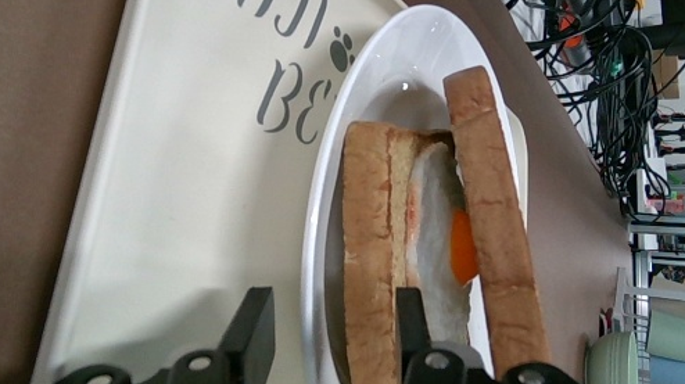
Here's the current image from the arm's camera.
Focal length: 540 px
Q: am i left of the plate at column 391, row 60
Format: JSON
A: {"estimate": true}
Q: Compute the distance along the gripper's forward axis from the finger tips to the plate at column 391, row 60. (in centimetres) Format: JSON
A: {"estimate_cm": 5.5}
